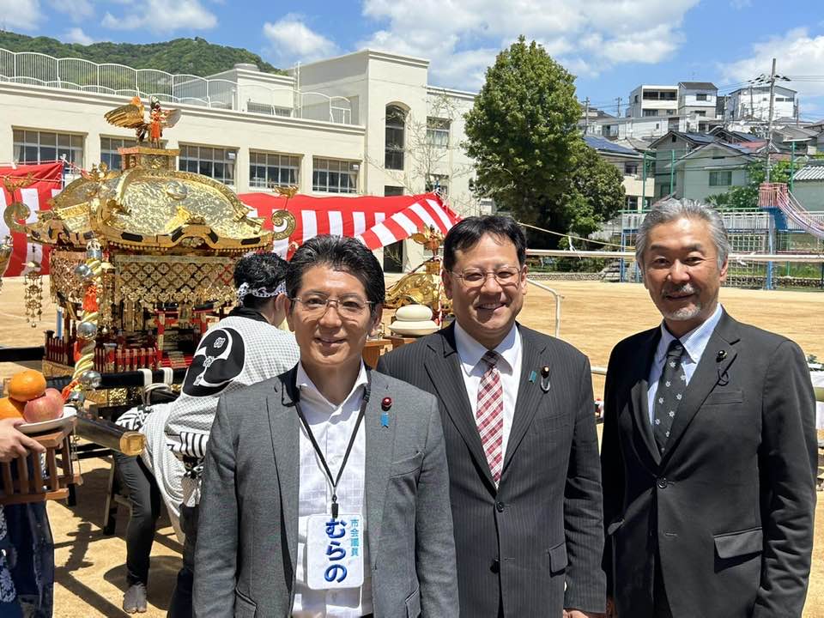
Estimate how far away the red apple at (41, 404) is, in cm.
240.6
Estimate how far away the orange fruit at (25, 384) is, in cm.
240.4
